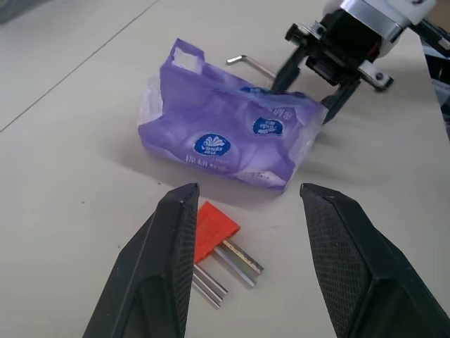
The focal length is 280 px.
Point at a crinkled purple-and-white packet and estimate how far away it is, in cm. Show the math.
Location: (205, 119)
Edges: (147, 87), (303, 157)
Apparent size = sqrt((303 - 147)^2 + (157 - 87)^2) = 171 px
Real size ≈ 13.4 cm
Distance = focal length * real size / apparent size = 280 * 13.4 / 171 = 21.9 cm
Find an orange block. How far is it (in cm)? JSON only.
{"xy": [216, 228], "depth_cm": 18.1}
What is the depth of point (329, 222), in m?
0.078
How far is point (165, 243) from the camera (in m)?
0.066
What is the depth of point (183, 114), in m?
0.210
